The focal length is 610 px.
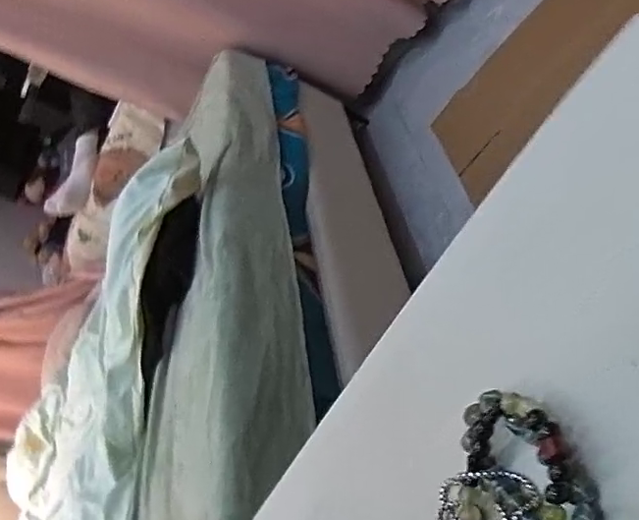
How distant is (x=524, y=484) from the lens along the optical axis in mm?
193

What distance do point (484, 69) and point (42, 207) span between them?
2148mm

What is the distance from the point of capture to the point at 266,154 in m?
1.086

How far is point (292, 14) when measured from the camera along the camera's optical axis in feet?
4.943

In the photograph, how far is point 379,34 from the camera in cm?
156.1

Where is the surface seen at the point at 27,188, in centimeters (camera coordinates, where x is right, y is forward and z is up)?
(-134.3, 253.3, 39.7)

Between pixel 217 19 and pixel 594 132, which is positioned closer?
pixel 594 132

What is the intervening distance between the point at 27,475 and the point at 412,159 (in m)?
1.303

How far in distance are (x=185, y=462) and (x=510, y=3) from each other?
1194mm

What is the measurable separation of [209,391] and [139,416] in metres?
0.260

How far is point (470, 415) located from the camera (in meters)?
0.222

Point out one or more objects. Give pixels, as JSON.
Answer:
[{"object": "beaded bracelets", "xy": [533, 491]}]

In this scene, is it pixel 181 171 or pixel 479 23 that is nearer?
pixel 181 171

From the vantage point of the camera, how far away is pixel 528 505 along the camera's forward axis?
18.6 centimetres

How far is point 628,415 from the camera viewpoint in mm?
165

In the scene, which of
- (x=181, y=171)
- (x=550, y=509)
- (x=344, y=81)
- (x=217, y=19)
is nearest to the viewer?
(x=550, y=509)

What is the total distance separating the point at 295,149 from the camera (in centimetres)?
118.4

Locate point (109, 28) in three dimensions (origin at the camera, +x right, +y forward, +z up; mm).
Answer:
(-600, 1499, 644)
